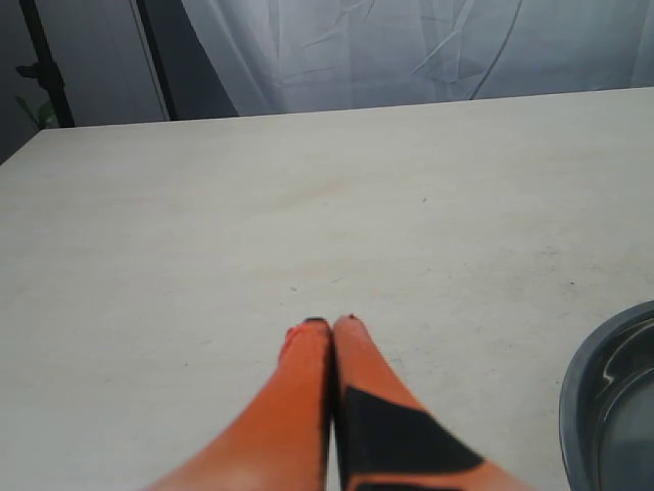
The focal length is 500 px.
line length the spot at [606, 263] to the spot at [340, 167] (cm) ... 28.0
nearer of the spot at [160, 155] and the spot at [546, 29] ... spot at [160, 155]
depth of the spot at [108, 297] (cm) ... 40.9
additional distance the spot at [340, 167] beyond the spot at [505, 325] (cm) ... 21.2
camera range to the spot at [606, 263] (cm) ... 40.4
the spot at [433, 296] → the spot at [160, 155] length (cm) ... 39.8
